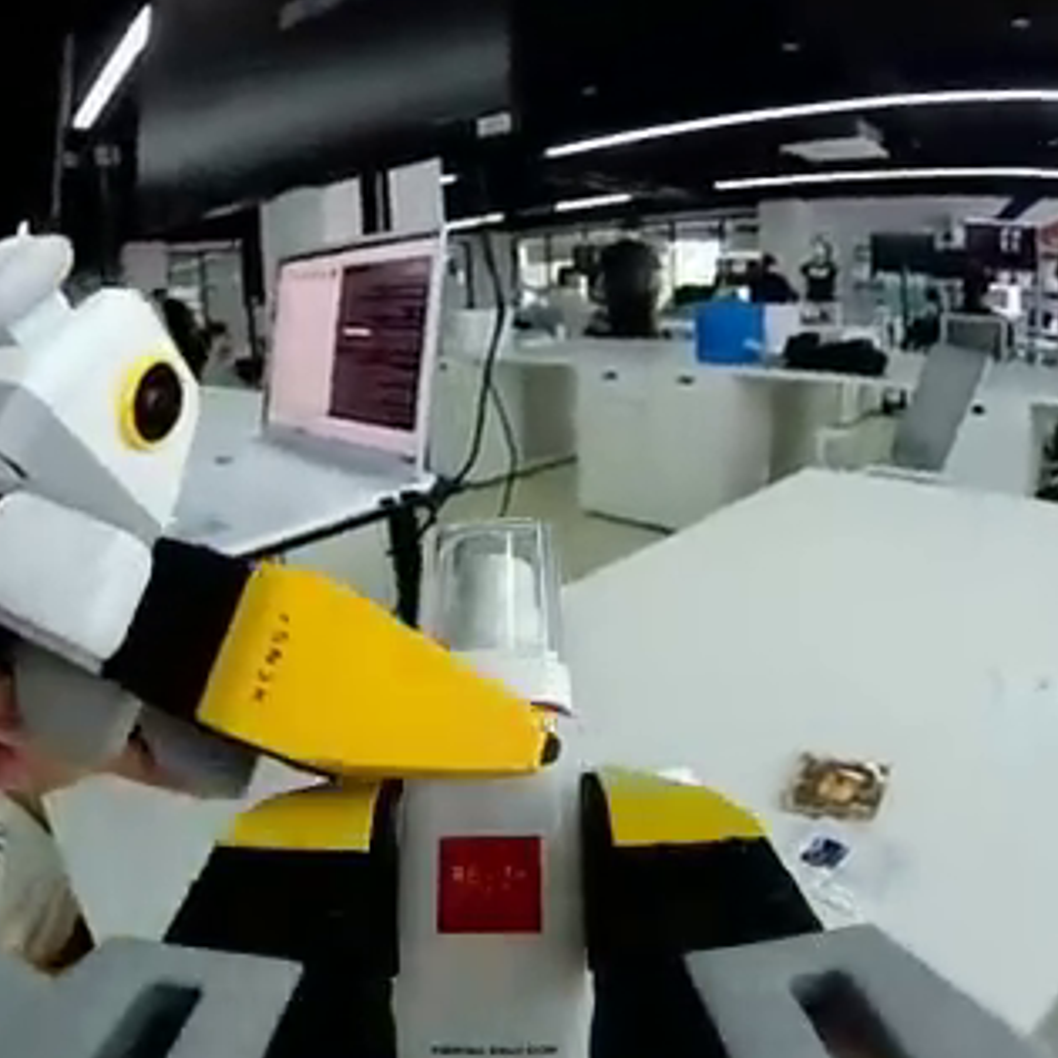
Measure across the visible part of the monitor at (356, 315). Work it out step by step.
Real size: about 22.0 cm
Edge pixels: (342, 444), (364, 243)
Size in the image = sqrt((364 - 342)^2 + (444 - 243)^2) = 202 px
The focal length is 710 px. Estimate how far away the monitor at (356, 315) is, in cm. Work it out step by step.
Distance = focal length * real size / size in the image = 710 * 22.0 / 202 = 77.3 cm
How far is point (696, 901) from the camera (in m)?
0.07
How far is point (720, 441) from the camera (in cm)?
272.7
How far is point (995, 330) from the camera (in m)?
3.21
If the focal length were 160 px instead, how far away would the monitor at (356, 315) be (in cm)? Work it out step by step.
Distance = focal length * real size / size in the image = 160 * 22.0 / 202 = 17.4 cm
